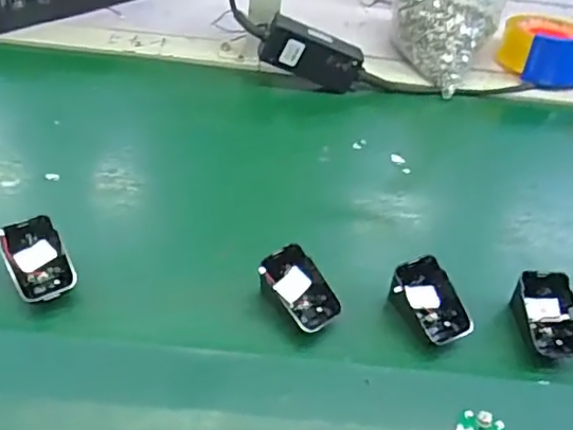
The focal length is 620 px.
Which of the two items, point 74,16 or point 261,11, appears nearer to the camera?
point 261,11

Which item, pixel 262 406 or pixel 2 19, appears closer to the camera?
pixel 262 406

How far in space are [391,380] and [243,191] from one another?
0.388 meters

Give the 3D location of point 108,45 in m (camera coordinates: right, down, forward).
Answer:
(-0.220, -0.210, 0.751)

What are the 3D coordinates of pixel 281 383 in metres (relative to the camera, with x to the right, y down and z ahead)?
(-0.004, 0.123, 0.448)

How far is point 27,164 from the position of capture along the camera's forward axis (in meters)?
0.590

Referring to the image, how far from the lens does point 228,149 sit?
0.777 meters

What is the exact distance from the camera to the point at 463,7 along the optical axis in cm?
75.3

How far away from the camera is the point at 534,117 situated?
846 millimetres

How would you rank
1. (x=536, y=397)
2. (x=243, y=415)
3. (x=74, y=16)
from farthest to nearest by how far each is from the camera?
(x=74, y=16) > (x=536, y=397) > (x=243, y=415)

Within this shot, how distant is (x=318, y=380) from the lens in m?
0.451

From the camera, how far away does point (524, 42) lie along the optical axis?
780mm

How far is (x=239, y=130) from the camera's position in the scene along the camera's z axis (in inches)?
30.51

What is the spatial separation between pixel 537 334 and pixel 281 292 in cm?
21.3

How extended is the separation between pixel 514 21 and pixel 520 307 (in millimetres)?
459

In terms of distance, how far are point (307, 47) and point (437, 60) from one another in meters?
0.170

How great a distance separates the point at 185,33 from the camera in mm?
812

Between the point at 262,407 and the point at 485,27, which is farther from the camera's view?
the point at 485,27

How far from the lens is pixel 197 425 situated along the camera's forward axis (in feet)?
1.398

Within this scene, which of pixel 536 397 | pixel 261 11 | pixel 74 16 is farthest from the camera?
pixel 74 16

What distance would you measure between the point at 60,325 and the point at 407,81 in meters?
0.510

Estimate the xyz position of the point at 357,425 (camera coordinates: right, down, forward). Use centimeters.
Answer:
(5.0, 14.9, 43.8)
